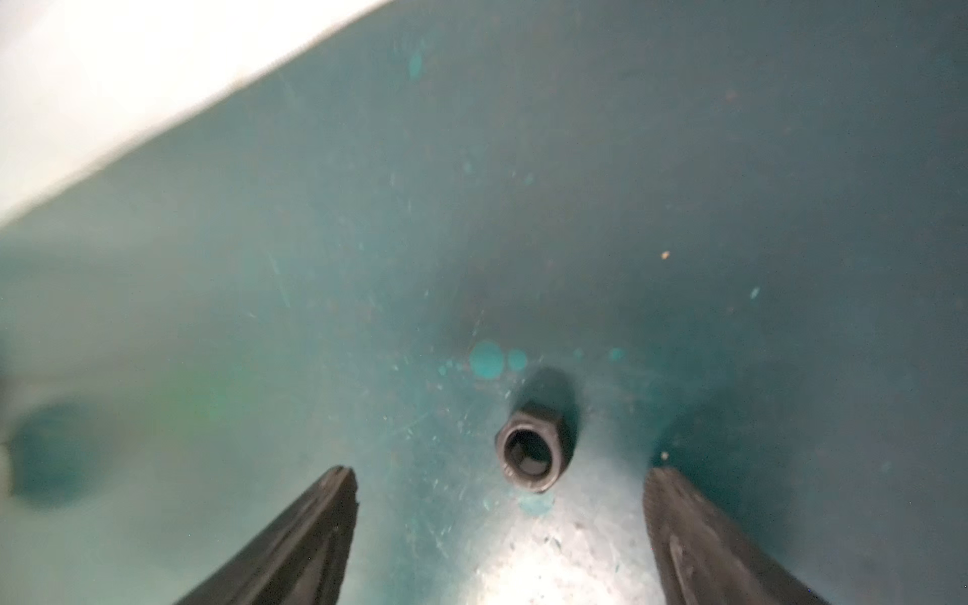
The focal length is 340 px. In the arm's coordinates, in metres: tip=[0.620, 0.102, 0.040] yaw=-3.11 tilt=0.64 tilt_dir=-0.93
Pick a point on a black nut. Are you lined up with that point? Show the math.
Black nut: at (532, 442)
Going straight down, the gripper lands at: (508, 469)
Offset right in the image ≈ 0.007 m
Offset up in the image ≈ 0.008 m
Image right, in the arm's axes = (cos(yaw), sin(yaw)) = (cos(-3.11), sin(-3.11)) = (-1.000, -0.032)
Image up, in the arm's axes = (-sin(yaw), cos(yaw)) = (0.032, -1.000)
Move = offset right × image right + offset up × image up = 0.007 × (-1.000, -0.032) + 0.008 × (0.032, -1.000) = (-0.007, -0.008) m
Target = tip + move = (0.620, 0.102) + (-0.007, -0.008) = (0.613, 0.094) m
Length of the move = √((-0.007)² + (-0.008)²) = 0.011 m
Lined up (within 0.02 m)? 0.011 < 0.02, so yes
